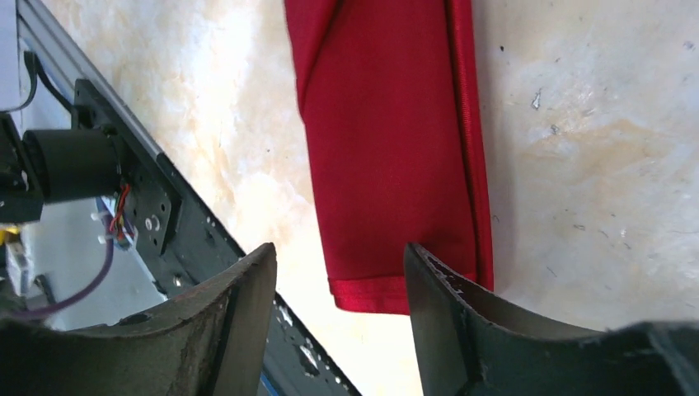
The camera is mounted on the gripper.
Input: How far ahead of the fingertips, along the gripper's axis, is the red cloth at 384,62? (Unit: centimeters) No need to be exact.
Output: 6
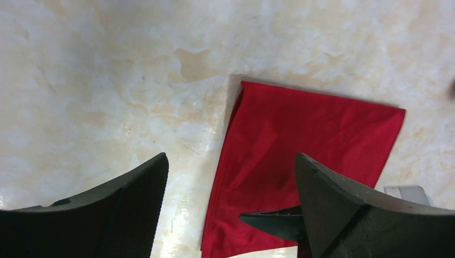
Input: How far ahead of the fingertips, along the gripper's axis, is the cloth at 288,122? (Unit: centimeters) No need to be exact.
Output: 9
